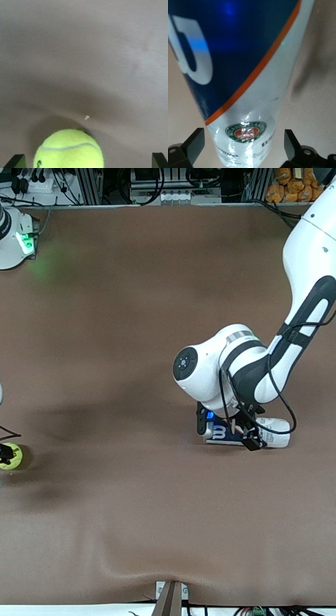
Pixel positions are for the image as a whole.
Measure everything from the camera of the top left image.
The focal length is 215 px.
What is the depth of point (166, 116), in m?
0.237
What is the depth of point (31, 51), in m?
0.223
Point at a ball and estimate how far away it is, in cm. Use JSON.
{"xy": [69, 166], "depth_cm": 18.0}
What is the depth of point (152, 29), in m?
0.223
